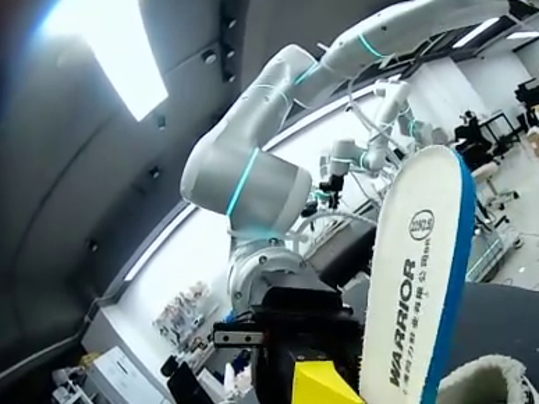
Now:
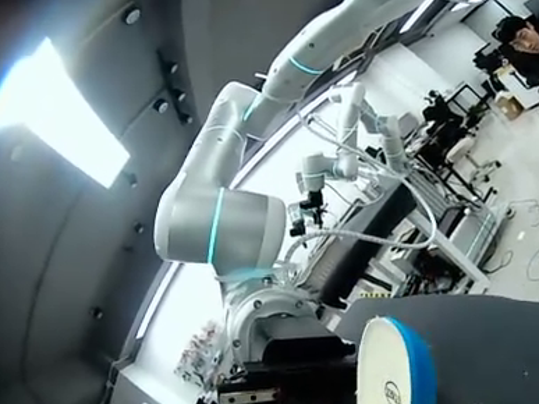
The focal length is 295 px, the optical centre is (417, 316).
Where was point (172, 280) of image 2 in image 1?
[173, 232]
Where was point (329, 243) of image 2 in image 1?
[339, 229]
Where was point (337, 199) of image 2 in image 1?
[356, 191]
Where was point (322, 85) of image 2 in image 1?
[367, 79]
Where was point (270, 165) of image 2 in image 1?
[299, 142]
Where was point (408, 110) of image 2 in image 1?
[441, 125]
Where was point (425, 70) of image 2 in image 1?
[467, 89]
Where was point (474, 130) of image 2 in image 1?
[499, 158]
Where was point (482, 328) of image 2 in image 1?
[494, 310]
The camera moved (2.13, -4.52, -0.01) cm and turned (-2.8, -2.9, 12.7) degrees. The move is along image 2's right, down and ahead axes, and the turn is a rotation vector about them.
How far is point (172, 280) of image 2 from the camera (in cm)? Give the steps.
Same point in image 1: (173, 232)
Lens distortion: too large to triangulate
Depth: about 353.5 cm
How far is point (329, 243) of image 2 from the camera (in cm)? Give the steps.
Same point in image 1: (339, 229)
Lens distortion: small
Corrected for the turn = (339, 229) rotated by (2.8, 2.9, -12.7) degrees = (335, 232)
Shift in y = 232 - 243 = -11 px
Pixels from centre = 232 - 316 = -84 px
Depth = (focal length * move down - pixels from centre * move ahead) / shift = (295 * (-4.52) - (-84) * (-0.01)) / (-11) = (-1333.4 - 0.84) / (-11) = -1334.24 / (-11) = 121.3 cm
